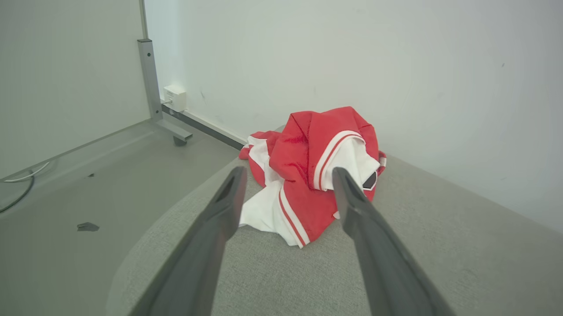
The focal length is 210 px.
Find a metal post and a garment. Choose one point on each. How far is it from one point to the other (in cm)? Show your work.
Metal post: pixel (150, 79), depth ~ 73.7 cm
Garment: pixel (308, 149), depth ~ 31.2 cm
Offset across the image ~ 57.9 cm
Depth offset = 73.7 - 31.2 = 42.5 cm
Straight-line distance = sqrt(offset across the image**2 + depth offset**2) = sqrt(57.9**2 + 42.5**2) = 71.8 cm
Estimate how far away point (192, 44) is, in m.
0.753
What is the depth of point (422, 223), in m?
0.324
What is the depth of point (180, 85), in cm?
86.6
